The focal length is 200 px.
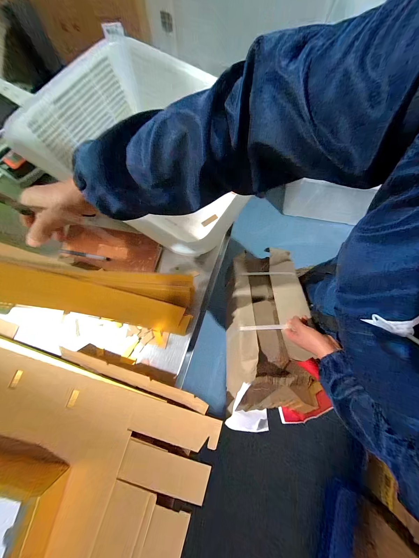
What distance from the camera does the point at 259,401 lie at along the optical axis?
1.839 feet

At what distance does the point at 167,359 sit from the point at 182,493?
262 mm

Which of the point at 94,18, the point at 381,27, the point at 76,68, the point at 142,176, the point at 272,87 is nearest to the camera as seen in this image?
the point at 381,27

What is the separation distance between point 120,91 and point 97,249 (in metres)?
0.453

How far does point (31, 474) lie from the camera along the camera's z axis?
1.243ft

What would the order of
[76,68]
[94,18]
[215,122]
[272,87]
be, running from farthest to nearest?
[94,18] → [76,68] → [215,122] → [272,87]

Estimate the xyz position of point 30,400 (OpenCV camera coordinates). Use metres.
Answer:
(-0.398, 0.271, 0.442)

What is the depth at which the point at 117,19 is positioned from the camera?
0.808 m

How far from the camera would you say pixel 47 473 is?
0.387 meters

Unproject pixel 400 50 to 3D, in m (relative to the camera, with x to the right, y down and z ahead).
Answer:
(0.124, -0.149, 0.129)

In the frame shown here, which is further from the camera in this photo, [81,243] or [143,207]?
[81,243]

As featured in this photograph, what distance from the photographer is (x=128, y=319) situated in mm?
475

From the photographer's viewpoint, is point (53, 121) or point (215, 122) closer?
point (215, 122)

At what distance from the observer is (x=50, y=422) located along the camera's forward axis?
1.406ft

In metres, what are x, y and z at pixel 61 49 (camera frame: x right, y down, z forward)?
(-0.665, -1.032, 0.891)

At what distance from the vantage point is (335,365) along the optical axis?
356 millimetres

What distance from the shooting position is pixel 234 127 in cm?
21.8

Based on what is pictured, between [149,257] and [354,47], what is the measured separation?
495 millimetres

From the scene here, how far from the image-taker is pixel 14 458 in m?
0.396

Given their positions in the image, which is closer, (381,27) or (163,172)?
(381,27)

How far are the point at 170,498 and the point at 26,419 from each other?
1.129ft

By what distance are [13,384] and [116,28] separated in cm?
135.2

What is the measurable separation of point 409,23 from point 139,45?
0.610 metres
